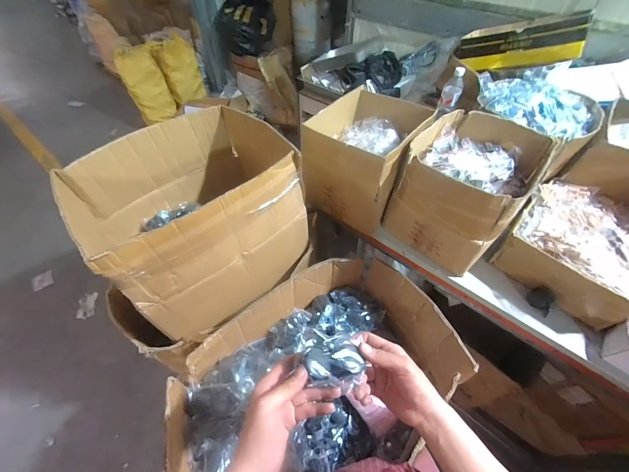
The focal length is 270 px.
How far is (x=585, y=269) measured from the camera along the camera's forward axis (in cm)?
55.0

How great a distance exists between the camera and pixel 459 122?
751 millimetres

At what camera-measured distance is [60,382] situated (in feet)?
3.973

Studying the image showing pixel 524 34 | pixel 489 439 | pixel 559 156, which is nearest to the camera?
pixel 559 156

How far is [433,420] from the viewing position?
351 millimetres

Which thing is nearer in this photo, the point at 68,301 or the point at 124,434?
the point at 124,434

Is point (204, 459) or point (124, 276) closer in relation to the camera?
point (124, 276)

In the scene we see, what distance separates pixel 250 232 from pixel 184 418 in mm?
428

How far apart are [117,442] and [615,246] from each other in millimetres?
1756

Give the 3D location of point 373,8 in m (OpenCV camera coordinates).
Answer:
(0.296, -1.136, 1.339)

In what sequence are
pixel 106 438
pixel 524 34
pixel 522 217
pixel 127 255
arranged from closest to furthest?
pixel 127 255 < pixel 522 217 < pixel 524 34 < pixel 106 438

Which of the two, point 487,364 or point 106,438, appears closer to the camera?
point 487,364

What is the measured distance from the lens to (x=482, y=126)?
780 mm

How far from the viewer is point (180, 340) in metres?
0.662

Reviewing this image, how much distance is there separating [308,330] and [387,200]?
16.77 inches

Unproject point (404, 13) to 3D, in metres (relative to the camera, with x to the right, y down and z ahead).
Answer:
(0.433, -1.068, 1.285)

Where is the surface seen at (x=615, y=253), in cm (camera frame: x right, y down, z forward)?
(65.2, 3.8, 57.8)

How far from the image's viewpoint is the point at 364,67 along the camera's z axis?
50.15 inches

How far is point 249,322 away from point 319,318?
0.692ft

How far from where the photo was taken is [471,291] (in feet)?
2.148

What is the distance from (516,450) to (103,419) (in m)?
1.629

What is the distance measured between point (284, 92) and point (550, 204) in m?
2.335

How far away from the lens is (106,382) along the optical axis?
4.018ft
